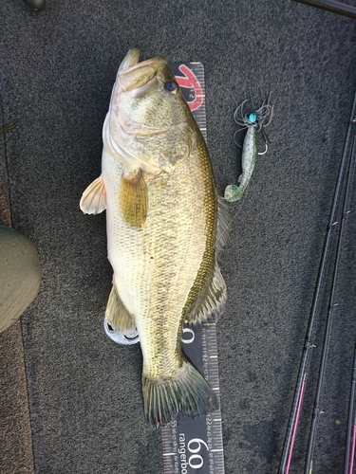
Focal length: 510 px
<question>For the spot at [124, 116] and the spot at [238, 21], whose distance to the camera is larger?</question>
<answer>The spot at [238, 21]</answer>
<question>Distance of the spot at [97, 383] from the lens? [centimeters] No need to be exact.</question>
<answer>About 75 cm</answer>
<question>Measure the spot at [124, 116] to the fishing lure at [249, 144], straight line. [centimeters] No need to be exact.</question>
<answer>About 21 cm</answer>
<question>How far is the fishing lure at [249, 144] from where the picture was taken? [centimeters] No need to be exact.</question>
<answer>About 73 cm</answer>
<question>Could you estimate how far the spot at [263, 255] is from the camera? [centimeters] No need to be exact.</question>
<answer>About 77 cm</answer>
